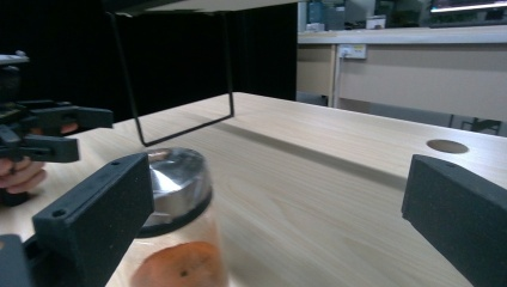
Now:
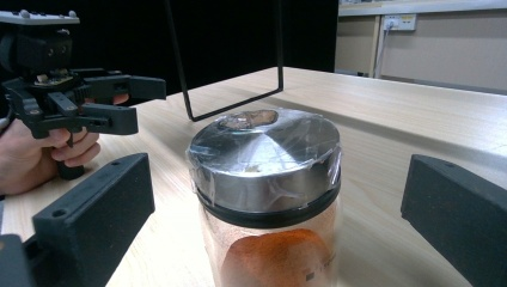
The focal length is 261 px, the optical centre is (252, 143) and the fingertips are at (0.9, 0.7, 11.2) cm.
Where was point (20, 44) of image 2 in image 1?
out of view
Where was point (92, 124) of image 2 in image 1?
[34, 154]
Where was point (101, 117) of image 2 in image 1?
[42, 148]
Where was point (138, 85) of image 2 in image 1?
[85, 115]
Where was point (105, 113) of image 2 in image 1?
[47, 143]
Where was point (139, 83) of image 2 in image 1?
[87, 113]
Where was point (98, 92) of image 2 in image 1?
[46, 122]
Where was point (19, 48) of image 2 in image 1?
out of view
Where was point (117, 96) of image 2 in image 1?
[65, 125]
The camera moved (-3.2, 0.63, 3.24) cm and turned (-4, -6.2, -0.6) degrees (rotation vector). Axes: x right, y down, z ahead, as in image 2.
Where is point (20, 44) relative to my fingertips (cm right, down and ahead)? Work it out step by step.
Match in image 1: out of view, so can't triangulate
Estimated depth ≈ 17.6 cm
Right of the camera ≈ -15.8 cm
Down from the camera ≈ -6.7 cm
Offset = (right, down, depth) - fingertips = (-15.8, -6.7, 17.6) - (0.9, 0.7, 11.2) = (-16.7, -7.4, 6.4) cm
Between the fingers? no
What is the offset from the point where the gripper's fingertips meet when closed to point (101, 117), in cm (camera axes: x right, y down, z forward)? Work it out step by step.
Match in image 1: (42, 148)
Lens distortion: small, but the point shifts too little to triangulate reliably
Estimated depth ≈ 18.0 cm
Right of the camera ≈ -10.6 cm
Down from the camera ≈ -1.8 cm
Offset = (right, down, depth) - fingertips = (-10.6, -1.8, 18.0) - (0.9, 0.7, 11.2) = (-11.5, -2.5, 6.8) cm
Between the fingers? no
